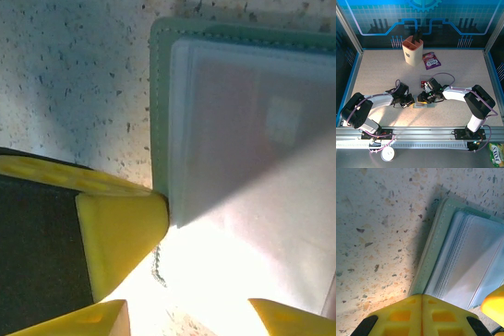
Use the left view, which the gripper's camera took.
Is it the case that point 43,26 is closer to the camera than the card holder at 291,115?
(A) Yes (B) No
B
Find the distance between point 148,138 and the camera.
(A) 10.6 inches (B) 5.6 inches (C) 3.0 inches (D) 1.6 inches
B
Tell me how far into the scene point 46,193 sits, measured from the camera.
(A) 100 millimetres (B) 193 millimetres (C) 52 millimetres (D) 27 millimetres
A
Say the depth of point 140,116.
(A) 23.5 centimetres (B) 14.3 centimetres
B
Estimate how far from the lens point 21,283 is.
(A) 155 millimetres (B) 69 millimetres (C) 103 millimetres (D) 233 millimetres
C
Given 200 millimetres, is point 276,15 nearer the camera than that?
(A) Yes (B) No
A
